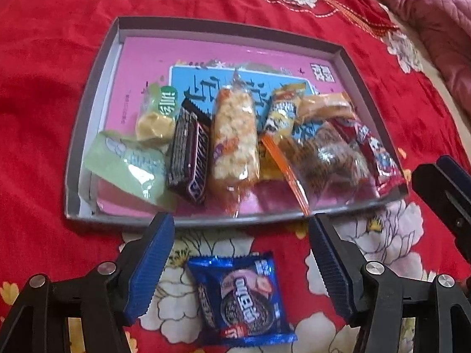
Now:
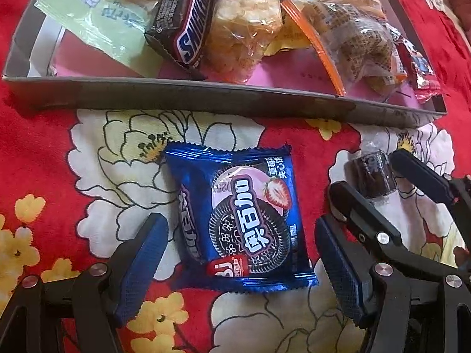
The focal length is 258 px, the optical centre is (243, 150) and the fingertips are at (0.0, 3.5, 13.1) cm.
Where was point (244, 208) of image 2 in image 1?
[242, 296]
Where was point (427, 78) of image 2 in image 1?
[388, 171]
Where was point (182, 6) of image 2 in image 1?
[189, 156]
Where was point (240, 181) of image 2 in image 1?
[238, 280]
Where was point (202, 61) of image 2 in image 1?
[206, 194]
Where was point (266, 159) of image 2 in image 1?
[255, 263]
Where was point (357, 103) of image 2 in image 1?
[321, 214]
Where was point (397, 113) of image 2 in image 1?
[360, 209]
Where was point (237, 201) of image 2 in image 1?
[237, 292]
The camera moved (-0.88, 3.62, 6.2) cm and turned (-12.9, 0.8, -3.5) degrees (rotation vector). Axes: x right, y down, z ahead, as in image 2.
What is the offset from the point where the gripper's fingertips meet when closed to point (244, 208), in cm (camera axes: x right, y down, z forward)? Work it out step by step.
Same point in image 1: (242, 296)
Lens distortion: too large to triangulate
Depth by eye: about 11.2 cm
Right of the camera = (x - centre x) * depth / focal length = (244 - 243) * 11.2 / 258 = 0.0 cm
Down from the camera = (y - centre y) * depth / focal length = (208 - 150) * 11.2 / 258 = 2.5 cm
Offset = (right, down, depth) - fingertips = (0.0, 2.5, 11.2) - (0.0, 3.5, 13.1) = (0.0, -1.0, -1.9) cm
Is that point where the fingertips would close? maybe
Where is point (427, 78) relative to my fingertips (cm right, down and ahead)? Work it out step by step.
Same point in image 1: (388, 171)
Lens distortion: too large to triangulate
Depth by eye: about 16.0 cm
Right of the camera: about 14.5 cm
Down from the camera: about -5.7 cm
Offset = (right, down, depth) - fingertips = (14.5, -5.7, 16.0) - (0.0, 3.5, 13.1) = (14.5, -9.2, 2.9) cm
Is that point where the fingertips would close? no
